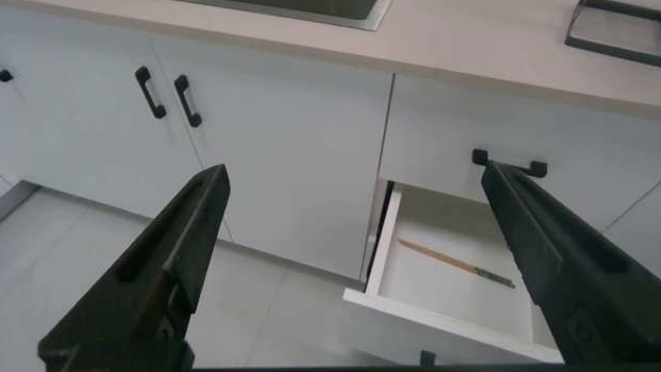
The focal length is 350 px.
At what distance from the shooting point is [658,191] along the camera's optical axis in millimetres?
478

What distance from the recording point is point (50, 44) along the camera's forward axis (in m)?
0.608

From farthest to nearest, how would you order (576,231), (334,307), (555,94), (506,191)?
1. (334,307)
2. (555,94)
3. (506,191)
4. (576,231)

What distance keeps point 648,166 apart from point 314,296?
0.811 m

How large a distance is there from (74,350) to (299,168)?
23.82 inches

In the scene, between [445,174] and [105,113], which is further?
[105,113]

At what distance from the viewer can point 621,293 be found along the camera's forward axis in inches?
2.83

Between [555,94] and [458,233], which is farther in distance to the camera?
[458,233]

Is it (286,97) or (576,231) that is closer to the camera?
(576,231)

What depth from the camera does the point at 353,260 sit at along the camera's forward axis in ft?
2.842

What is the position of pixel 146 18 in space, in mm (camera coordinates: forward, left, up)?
(493, 265, 241)

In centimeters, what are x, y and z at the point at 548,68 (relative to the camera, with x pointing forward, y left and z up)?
(43.5, -27.5, 15.0)

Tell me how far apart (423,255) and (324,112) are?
36.9 centimetres

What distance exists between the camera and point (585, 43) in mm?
465

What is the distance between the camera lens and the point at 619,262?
8.0cm

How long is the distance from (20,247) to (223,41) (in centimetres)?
111.2

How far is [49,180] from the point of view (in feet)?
3.433

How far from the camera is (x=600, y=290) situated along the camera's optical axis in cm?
7.4

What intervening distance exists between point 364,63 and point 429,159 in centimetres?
19.3

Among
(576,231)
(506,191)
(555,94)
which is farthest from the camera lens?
(555,94)

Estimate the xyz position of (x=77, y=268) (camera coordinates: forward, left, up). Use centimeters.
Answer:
(104.7, 78.1, -25.6)

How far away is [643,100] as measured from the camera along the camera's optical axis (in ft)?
1.291

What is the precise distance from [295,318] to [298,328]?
28 mm
